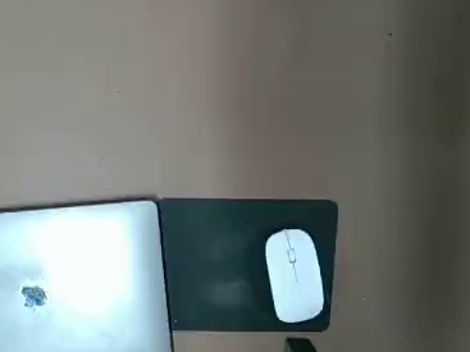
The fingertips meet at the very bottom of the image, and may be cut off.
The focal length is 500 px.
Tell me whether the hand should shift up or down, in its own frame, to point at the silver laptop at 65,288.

down

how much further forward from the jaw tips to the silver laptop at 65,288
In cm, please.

roughly 40.7 cm

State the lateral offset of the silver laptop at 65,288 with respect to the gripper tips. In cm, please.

left: 11.8 cm

